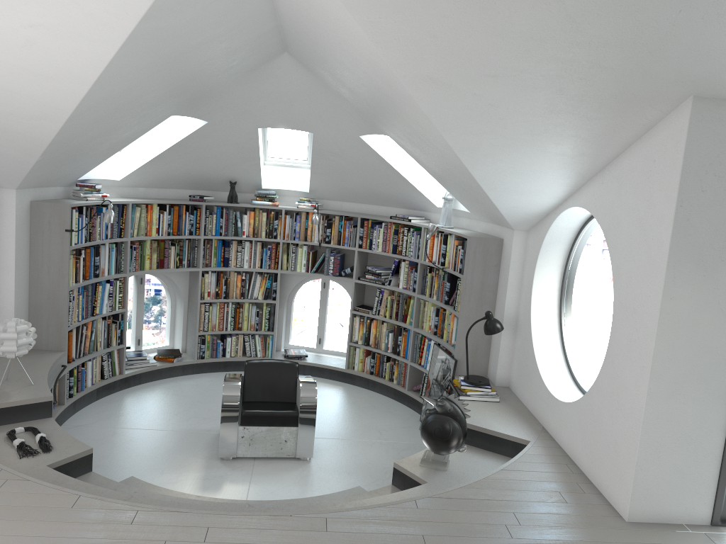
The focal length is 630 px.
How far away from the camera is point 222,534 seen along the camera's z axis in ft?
10.5

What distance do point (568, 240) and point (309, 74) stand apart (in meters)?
2.71

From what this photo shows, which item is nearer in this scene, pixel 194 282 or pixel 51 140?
pixel 51 140

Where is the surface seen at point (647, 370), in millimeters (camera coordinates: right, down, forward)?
(1624, 668, 3585)

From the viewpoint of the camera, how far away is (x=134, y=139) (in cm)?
578

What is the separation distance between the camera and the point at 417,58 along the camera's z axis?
315 cm

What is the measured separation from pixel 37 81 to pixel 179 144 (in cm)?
285

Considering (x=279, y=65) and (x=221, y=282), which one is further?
(x=221, y=282)

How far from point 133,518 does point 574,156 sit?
11.2 feet

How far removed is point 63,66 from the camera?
11.1 ft

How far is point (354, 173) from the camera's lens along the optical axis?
7.09 m

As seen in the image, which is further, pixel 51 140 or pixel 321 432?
pixel 321 432

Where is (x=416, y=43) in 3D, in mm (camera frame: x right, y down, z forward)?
(258, -1013, 3034)

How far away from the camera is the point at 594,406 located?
4187 millimetres

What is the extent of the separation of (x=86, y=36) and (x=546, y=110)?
248 centimetres

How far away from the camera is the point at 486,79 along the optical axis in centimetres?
331

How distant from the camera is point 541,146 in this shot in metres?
4.03

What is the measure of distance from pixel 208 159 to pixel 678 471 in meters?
5.31

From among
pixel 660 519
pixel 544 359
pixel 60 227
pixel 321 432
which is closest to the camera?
pixel 660 519

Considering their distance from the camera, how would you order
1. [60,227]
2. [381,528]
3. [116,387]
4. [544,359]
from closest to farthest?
[381,528]
[544,359]
[60,227]
[116,387]

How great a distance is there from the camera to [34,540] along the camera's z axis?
303 cm

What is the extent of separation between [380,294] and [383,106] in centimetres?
321

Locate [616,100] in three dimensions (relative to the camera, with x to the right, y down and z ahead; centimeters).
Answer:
(139, -84, 345)
